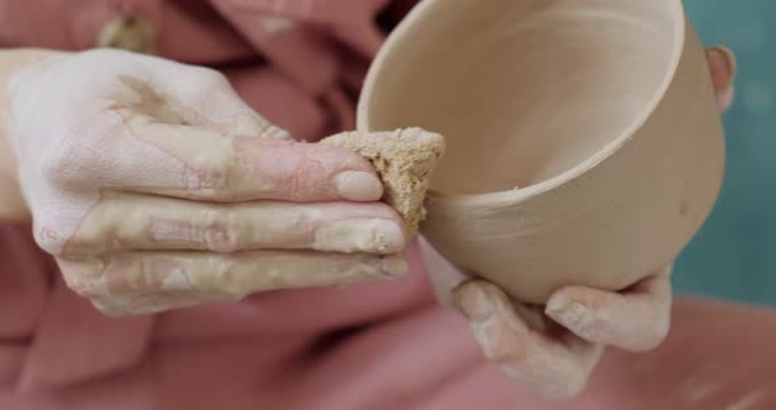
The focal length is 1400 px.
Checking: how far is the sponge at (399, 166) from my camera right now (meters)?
Approximately 0.386 m.

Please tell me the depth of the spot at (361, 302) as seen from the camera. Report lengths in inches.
Its depth is about 21.3 in.

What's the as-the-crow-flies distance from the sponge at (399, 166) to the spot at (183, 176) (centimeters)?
My estimate is 6.2 cm.

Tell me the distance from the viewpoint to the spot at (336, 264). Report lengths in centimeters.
I'd estimate 40.7 cm.

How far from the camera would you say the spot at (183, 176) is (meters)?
Somewhere near 0.397 m.

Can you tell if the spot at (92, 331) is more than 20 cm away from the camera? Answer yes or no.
yes

